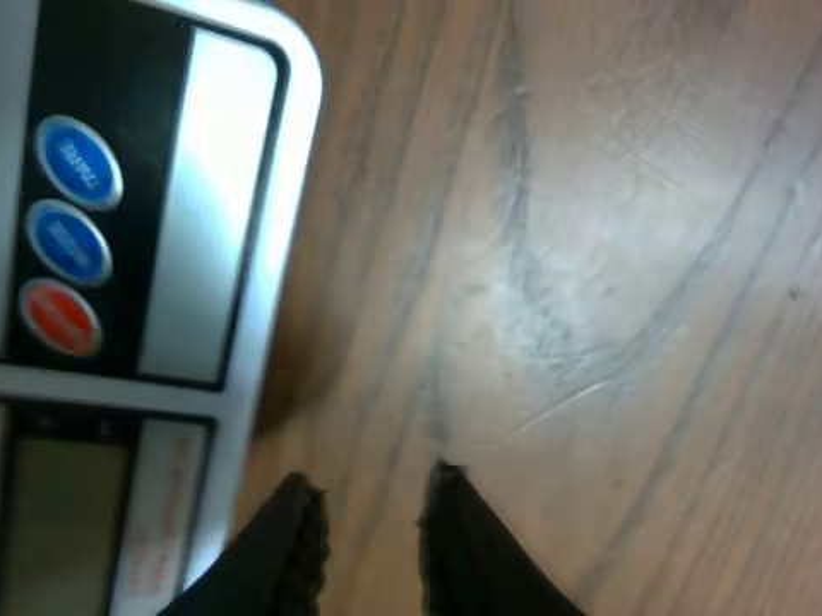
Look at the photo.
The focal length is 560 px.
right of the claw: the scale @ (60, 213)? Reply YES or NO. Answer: NO
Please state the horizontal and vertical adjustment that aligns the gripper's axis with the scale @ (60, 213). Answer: left 5.5 cm, then up 4.5 cm
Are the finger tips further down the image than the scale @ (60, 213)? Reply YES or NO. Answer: YES
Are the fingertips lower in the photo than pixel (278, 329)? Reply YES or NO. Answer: YES
